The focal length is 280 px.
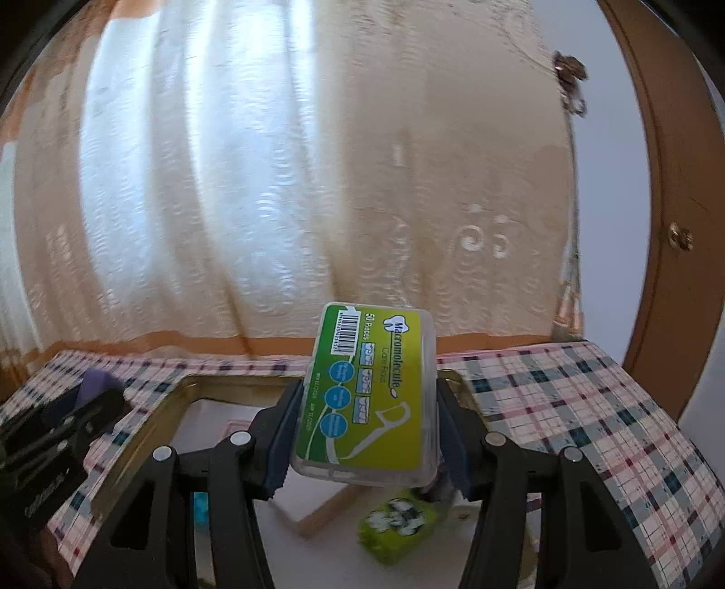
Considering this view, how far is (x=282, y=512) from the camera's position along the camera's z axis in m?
0.141

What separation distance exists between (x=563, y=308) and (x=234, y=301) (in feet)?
1.623

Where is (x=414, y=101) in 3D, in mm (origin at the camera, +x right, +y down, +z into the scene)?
(52, -223, 230)

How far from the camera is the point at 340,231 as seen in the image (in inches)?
12.28

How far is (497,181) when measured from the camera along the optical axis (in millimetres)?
261

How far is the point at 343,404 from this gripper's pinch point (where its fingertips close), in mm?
34

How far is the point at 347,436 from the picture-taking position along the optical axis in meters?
0.089

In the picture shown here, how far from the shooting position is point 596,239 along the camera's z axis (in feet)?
1.128

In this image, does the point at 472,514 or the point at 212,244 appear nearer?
the point at 472,514

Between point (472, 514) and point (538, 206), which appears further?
point (538, 206)

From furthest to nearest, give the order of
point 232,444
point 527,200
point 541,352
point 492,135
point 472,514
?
1. point 541,352
2. point 527,200
3. point 492,135
4. point 472,514
5. point 232,444

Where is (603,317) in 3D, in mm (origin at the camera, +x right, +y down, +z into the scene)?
(474, 10, 404)

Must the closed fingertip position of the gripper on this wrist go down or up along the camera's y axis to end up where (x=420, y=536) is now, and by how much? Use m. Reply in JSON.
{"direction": "down", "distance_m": 0.095}

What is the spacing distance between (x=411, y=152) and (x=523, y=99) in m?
0.160

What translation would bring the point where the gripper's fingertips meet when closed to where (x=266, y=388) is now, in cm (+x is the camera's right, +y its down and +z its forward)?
(-10.1, 4.0, 13.1)

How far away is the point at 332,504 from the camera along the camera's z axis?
0.154 m

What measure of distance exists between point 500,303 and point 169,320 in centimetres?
50.2

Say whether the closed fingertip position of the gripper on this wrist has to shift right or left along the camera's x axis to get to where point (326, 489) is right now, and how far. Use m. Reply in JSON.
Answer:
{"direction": "left", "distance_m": 0.027}

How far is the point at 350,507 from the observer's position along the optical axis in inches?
6.58

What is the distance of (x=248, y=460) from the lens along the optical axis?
0.221 ft

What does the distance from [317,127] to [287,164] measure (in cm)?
6.0

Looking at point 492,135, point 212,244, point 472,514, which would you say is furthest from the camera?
point 212,244

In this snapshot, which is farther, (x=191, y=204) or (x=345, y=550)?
(x=191, y=204)

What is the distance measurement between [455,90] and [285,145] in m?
0.194

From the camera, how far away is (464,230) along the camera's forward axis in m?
0.288

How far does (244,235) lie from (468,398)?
0.297m

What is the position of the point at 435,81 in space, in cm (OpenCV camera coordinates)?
(7.5, -24.8, 21.5)
